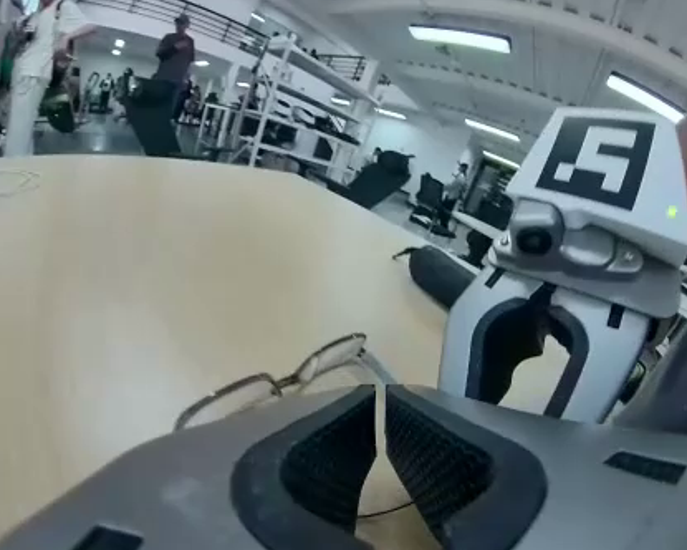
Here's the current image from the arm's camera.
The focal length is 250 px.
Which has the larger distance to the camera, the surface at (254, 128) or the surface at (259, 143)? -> surface at (254, 128)
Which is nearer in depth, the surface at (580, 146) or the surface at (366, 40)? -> surface at (580, 146)
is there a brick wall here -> no
